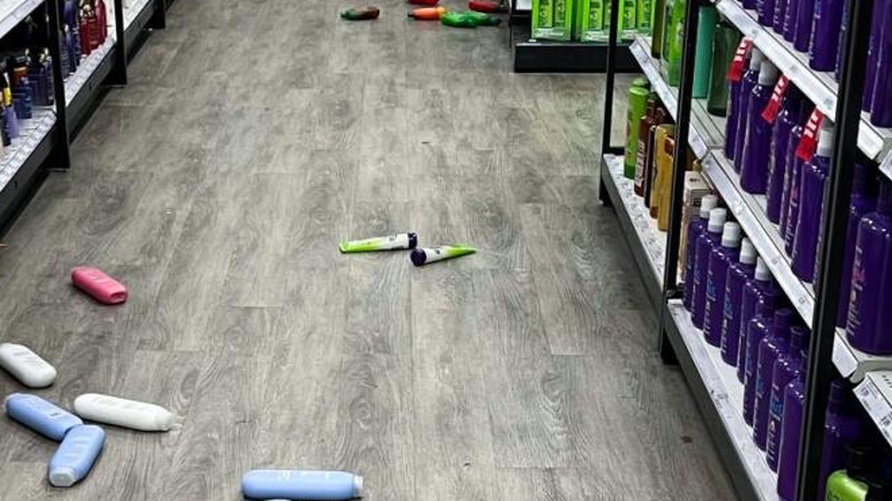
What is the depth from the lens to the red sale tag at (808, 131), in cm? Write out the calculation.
Opposite edges: (819, 109), (802, 161)
Real size across the line of sight ~ 10.5 cm
Size in the image = sqrt((819 - 802)**2 + (161 - 109)**2) = 55 px
Focal length ~ 1600 px
Distance from the camera = focal length * real size / size in the image = 1600 * 10.5 / 55 = 305.5 cm
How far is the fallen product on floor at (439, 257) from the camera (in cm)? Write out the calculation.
Opposite edges: (410, 261), (475, 248)
Real size across the line of sight ~ 21.3 cm
Size in the image = sqrt((475 - 410)**2 + (261 - 248)**2) = 66 px
Distance from the camera = focal length * real size / size in the image = 1600 * 21.3 / 66 = 516.4 cm
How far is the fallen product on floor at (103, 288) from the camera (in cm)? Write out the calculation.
Opposite edges: (73, 269), (125, 303)
Real size across the line of sight ~ 18.7 cm
Size in the image = sqrt((125 - 73)**2 + (303 - 269)**2) = 62 px
Distance from the camera = focal length * real size / size in the image = 1600 * 18.7 / 62 = 482.6 cm
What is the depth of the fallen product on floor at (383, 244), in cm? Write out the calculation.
Opposite edges: (338, 246), (417, 241)
Real size across the line of sight ~ 25.9 cm
Size in the image = sqrt((417 - 338)**2 + (246 - 241)**2) = 79 px
Distance from the camera = focal length * real size / size in the image = 1600 * 25.9 / 79 = 524.6 cm
